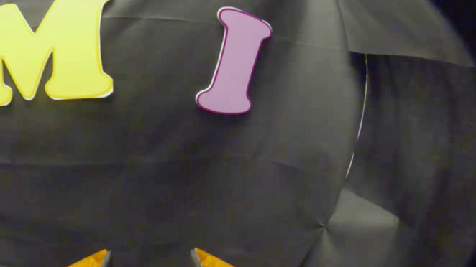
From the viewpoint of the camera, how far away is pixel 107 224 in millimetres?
487

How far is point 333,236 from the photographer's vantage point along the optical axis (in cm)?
53.2

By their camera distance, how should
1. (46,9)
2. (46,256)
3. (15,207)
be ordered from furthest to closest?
1. (46,256)
2. (15,207)
3. (46,9)

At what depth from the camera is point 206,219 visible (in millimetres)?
581

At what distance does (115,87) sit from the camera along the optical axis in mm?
417

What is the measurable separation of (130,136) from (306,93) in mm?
429

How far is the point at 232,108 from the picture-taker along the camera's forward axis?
52.7cm

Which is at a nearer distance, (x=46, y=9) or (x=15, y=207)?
(x=46, y=9)

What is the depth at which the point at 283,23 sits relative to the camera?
515 millimetres

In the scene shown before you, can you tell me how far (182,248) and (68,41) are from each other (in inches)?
26.98

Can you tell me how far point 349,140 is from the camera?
0.544 metres

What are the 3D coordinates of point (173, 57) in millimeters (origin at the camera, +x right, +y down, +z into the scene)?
(-120, -184, 447)

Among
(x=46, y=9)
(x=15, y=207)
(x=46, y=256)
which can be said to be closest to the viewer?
(x=46, y=9)

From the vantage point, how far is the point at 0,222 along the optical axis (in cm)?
34.9

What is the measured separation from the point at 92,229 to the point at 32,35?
59.2 centimetres

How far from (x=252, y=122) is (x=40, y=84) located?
48.7 centimetres

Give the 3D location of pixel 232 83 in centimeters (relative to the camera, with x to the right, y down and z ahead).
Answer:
(-0.8, -12.6, 50.9)

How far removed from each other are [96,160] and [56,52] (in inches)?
11.76

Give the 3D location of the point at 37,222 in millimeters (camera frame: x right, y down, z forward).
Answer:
(-527, 276, 403)

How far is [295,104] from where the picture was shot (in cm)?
55.9

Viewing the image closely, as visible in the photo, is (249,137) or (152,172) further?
(249,137)

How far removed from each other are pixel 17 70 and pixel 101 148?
0.296m
